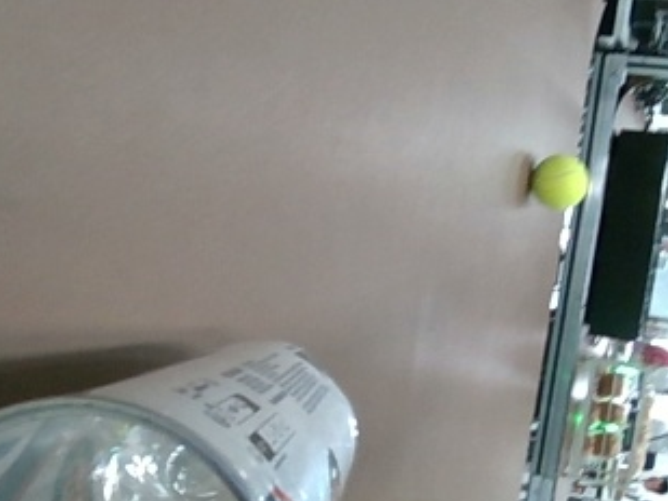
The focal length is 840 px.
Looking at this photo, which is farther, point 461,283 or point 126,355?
point 461,283

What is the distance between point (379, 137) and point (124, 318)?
255 millimetres

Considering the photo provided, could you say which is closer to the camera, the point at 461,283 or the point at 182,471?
the point at 182,471

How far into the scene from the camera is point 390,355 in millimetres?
604

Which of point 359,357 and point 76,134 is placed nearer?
point 76,134

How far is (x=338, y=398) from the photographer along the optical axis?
0.27 metres

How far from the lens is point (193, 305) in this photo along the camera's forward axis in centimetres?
33.8

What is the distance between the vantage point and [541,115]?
1045mm

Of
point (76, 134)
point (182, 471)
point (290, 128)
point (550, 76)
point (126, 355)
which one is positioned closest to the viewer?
point (182, 471)

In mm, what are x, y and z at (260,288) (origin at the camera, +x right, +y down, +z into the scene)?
(-34, 18, 393)

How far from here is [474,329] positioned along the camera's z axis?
86.6cm

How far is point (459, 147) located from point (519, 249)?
1.261 feet

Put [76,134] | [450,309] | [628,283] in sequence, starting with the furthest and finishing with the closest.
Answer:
[628,283]
[450,309]
[76,134]

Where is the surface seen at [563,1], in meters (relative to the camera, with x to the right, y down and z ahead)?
(0.290, -0.315, 1.068)

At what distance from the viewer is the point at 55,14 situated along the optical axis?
24.5cm

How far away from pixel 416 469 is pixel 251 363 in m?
0.53

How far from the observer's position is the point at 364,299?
1.740 feet

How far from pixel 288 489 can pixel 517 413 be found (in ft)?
3.75

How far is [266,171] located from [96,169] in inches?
4.76

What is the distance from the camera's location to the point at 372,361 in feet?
1.86

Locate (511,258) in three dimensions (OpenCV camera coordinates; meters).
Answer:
(0.213, 0.010, 1.006)

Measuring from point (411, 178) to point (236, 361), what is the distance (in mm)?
375

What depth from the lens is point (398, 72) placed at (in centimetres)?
52.8
